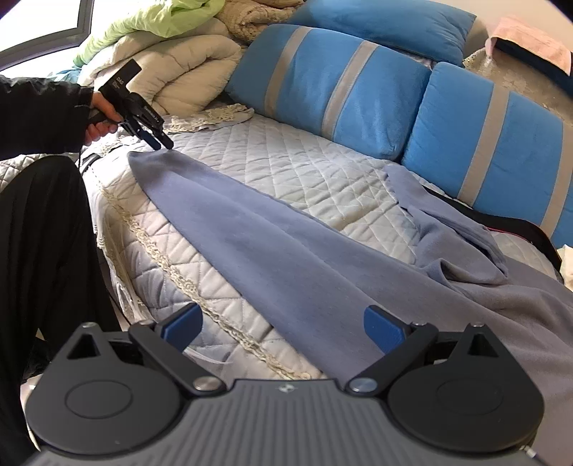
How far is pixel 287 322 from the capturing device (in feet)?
0.721

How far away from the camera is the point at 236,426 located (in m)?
0.043

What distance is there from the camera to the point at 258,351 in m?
0.213

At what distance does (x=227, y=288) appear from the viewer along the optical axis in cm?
25.1

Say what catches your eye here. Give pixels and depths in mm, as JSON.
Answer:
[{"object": "blue-grey garment", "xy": [272, 258], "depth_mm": 256}, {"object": "blue striped pillows", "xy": [333, 86], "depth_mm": 614}, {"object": "quilted bedcover", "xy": [315, 169], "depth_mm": 493}]

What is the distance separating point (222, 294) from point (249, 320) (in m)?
0.039

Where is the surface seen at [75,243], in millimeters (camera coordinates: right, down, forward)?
(-284, 0, 279)

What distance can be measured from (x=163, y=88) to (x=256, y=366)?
2.564 ft

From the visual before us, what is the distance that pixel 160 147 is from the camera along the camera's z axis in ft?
1.415

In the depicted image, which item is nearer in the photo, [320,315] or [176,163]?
[320,315]

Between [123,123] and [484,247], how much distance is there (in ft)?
2.026

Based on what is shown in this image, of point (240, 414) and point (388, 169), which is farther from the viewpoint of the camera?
point (388, 169)

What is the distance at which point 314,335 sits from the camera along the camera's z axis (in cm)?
21.0

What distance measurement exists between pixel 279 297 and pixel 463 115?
1.925 feet

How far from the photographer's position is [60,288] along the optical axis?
0.238 metres

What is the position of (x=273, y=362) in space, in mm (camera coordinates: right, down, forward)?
(-9, 100, 206)

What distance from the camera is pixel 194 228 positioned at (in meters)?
0.295
